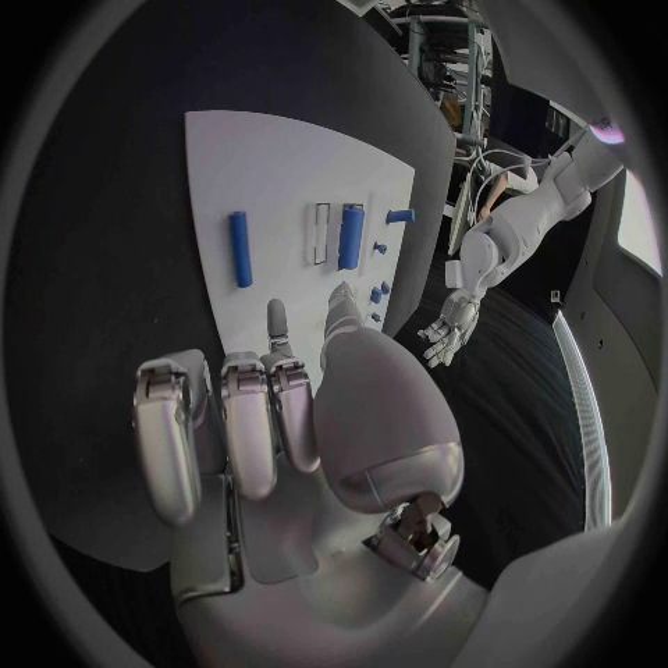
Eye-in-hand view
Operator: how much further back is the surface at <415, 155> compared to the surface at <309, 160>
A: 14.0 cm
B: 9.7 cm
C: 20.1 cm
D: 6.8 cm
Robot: A: 14.0 cm
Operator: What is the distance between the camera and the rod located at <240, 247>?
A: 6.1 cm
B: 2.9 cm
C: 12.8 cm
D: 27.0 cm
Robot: C: 12.8 cm
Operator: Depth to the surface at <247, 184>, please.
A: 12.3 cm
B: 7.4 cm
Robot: A: 12.3 cm
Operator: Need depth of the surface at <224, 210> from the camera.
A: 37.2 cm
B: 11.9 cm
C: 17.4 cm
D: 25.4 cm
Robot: B: 11.9 cm
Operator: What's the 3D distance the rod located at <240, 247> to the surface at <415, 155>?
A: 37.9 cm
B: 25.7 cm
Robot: A: 37.9 cm
